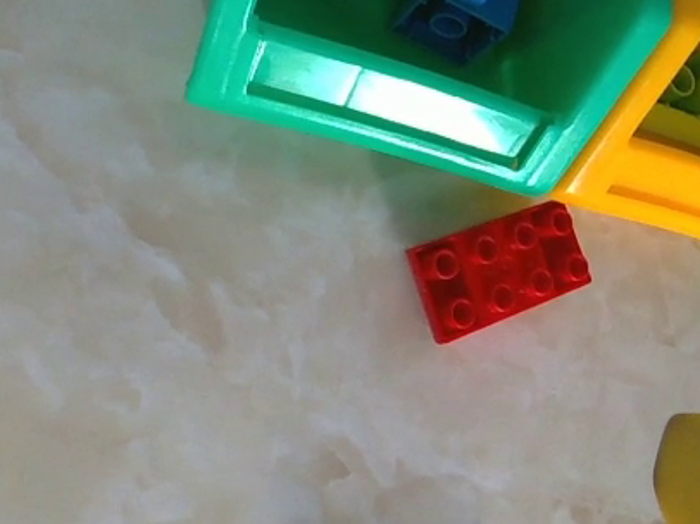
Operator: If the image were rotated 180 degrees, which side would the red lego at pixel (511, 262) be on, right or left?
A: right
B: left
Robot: B
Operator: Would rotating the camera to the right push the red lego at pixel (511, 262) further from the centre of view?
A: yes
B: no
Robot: B
